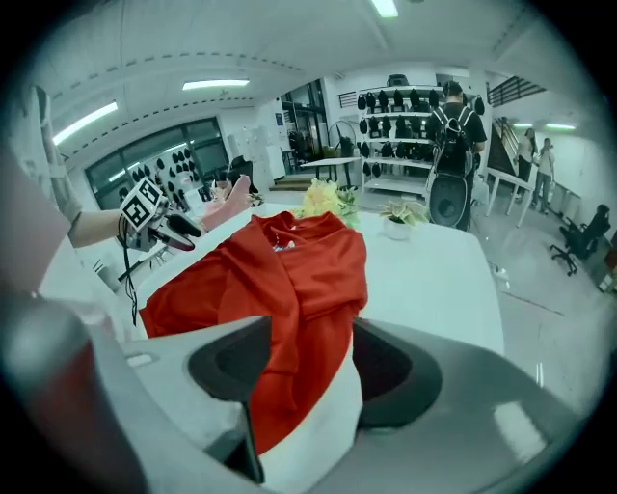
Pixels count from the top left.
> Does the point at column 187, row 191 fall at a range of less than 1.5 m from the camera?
Nope.
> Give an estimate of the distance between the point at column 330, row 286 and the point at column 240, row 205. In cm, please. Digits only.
185.7
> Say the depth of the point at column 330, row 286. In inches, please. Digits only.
7.7
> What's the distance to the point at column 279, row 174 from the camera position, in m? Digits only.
4.289
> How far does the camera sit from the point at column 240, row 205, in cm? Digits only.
171.2
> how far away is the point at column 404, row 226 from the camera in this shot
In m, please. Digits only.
0.252
